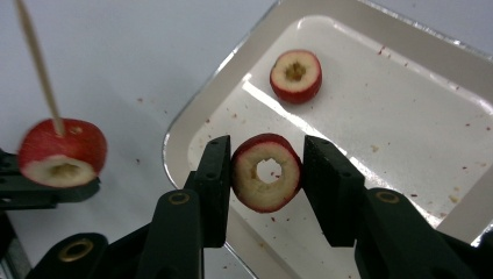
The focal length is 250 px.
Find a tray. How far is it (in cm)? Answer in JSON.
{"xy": [399, 107], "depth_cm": 13.6}
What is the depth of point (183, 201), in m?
0.066
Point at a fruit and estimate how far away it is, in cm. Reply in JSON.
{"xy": [264, 197], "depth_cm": 8.1}
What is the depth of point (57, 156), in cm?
9.6
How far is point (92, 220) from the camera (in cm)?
18.0
